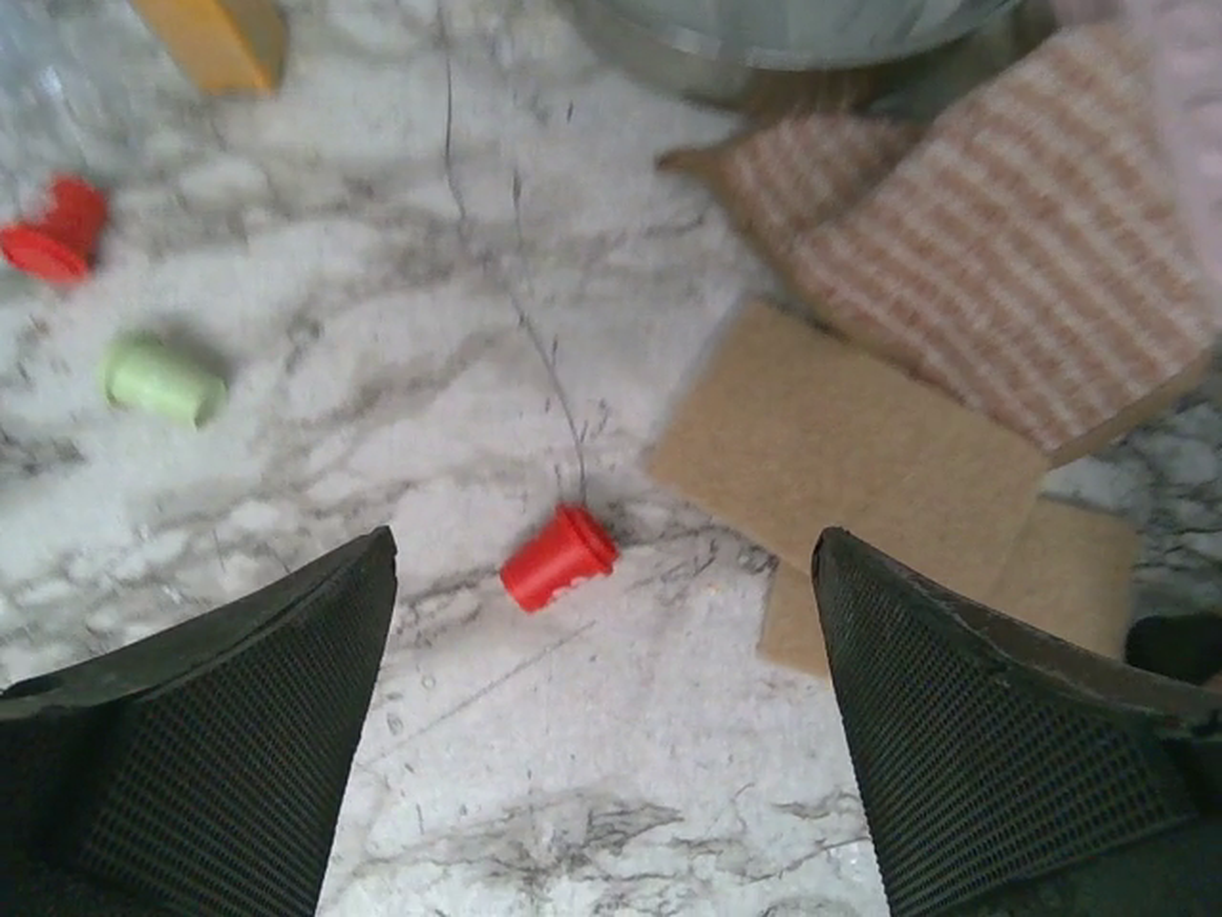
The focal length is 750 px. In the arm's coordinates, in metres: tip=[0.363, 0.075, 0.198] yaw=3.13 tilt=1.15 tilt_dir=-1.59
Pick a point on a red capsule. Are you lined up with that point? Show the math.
Red capsule: pixel (560, 558)
Where the gripper would land if lowered straight down: (604, 617)
Gap right in the picture ≈ -0.017 m
Gap up in the picture ≈ 0.021 m
Picture right, in the arm's axes = (cos(yaw), sin(yaw)) = (cos(3.13), sin(3.13)) = (-1.000, 0.012)
Picture up, in the arm's axes = (-sin(yaw), cos(yaw)) = (-0.012, -1.000)
Move = gap right × picture right + gap up × picture up = -0.017 × (-1.000, 0.012) + 0.021 × (-0.012, -1.000) = (0.017, -0.021) m
Target = tip + move = (0.363, 0.075) + (0.017, -0.021) = (0.380, 0.054) m
Length of the move = √(0.017² + (-0.021)²) = 0.027 m
Lined up (within 0.02 m)? 0.027 ≥ 0.02, so no
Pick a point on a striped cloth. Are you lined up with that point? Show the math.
Striped cloth: pixel (993, 249)
Where the gripper would land if lowered straight down: (604, 617)
Gap right in the picture ≈ 0.159 m
Gap up in the picture ≈ 0.141 m
Picture right, in the arm's axes = (cos(yaw), sin(yaw)) = (cos(3.13), sin(3.13)) = (-1.000, 0.012)
Picture up, in the arm's axes = (-sin(yaw), cos(yaw)) = (-0.012, -1.000)
Move = gap right × picture right + gap up × picture up = 0.159 × (-1.000, 0.012) + 0.141 × (-0.012, -1.000) = (-0.161, -0.139) m
Target = tip + move = (0.363, 0.075) + (-0.161, -0.139) = (0.202, -0.064) m
Length of the move = √((-0.161)² + (-0.139)²) = 0.213 m
Lined up (within 0.02 m)? 0.213 ≥ 0.02, so no
